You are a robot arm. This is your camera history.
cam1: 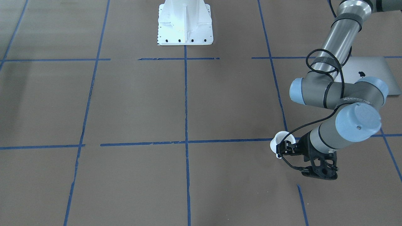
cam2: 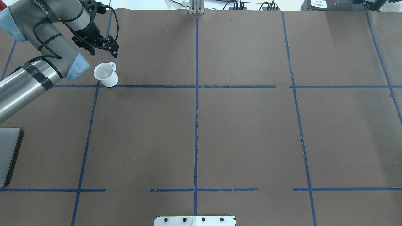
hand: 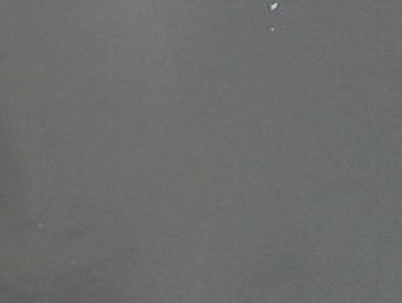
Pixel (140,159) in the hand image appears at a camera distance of 25.1 cm.
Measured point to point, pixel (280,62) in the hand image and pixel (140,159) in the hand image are 6.0 cm apart.
